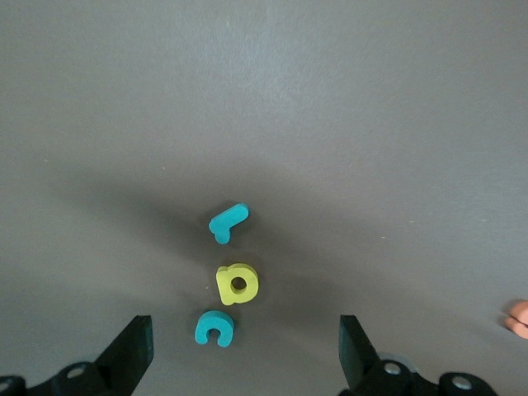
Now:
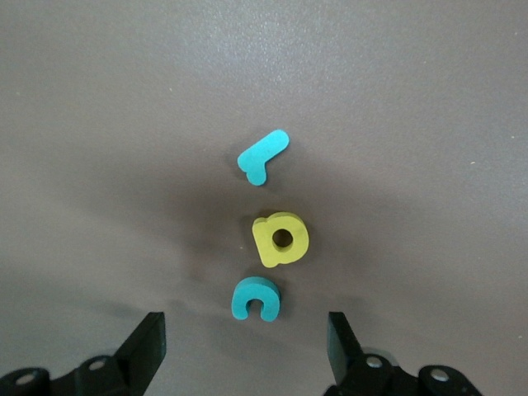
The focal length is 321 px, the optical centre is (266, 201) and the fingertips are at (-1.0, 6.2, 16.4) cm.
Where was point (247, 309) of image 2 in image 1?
[207, 336]
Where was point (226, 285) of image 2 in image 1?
[192, 316]
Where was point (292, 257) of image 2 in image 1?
[245, 299]
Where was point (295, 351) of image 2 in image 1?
[243, 371]
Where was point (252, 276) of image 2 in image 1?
[213, 310]
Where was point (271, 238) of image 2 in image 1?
[229, 283]
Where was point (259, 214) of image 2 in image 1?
[223, 263]
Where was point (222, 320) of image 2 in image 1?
[186, 344]
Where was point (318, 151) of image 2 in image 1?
[270, 221]
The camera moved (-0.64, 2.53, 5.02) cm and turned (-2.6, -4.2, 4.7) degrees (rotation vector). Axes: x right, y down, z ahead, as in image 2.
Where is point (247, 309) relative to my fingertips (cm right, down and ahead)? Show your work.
Same point in image 1: (207, 336)
Lens distortion: small
Without the rotation = (207, 336) rotated by (2.6, 4.2, -4.7) degrees = (242, 321)
Disparity in y = 321 - 309 = 12 px
Pixels from centre = 321 - 201 = 120 px
Depth = (focal length * move down - pixels from centre * move ahead) / disparity = (321 * 2.53 - 120 * 5.02) / 12 = (812.13 - 602.4) / 12 = 209.73 / 12 = 17.5 cm
Right of the camera = (x - centre x) * depth / focal length = (247 - 266) * 17.5 / 321 = -1.0 cm
Down from the camera = (y - centre y) * depth / focal length = (309 - 201) * 17.5 / 321 = 5.9 cm
From the fingertips = (right, down, depth) - fingertips = (-1.0, 5.9, 17.5) - (-1.0, 6.2, 16.4) = (0.0, -0.3, 1.1) cm
If I closed now, would that point be between the fingertips? maybe
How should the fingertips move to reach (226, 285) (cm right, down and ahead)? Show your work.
Same point in image 1: (192, 316)
Lens distortion: small
Without the rotation = (192, 316) rotated by (2.6, 4.2, -4.7) degrees = (226, 303)
Disparity in y = 303 - 285 = 18 px
Pixels from centre = 303 - 201 = 102 px
Depth = (focal length * move down - pixels from centre * move ahead) / disparity = (321 * 2.53 - 102 * 5.02) / 18 = (812.13 - 512.04) / 18 = 300.09 / 18 = 16.7 cm
Right of the camera = (x - centre x) * depth / focal length = (226 - 266) * 16.7 / 321 = -2.1 cm
Down from the camera = (y - centre y) * depth / focal length = (285 - 201) * 16.7 / 321 = 4.4 cm
From the fingertips = (right, down, depth) - fingertips = (-2.1, 4.4, 16.7) - (-1.0, 6.2, 16.4) = (-1.1, -1.8, 0.3) cm
If I closed now, would that point be between the fingertips? no
